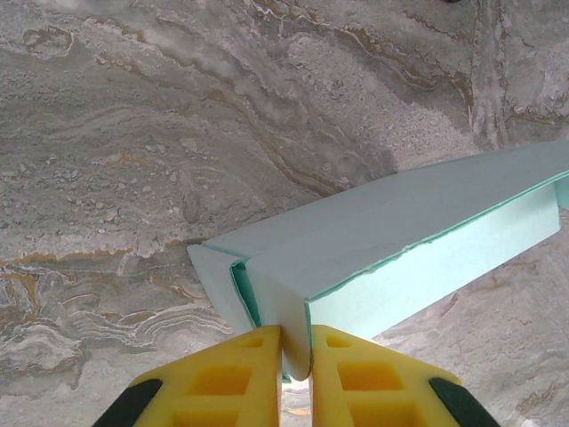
Looking at this frame, should the TCP go left to align with the paper box at (352, 261)? Answer yes or no.

no

Wrist camera view: which way, up or down, to aim the gripper at the paper box at (352, 261)?

up

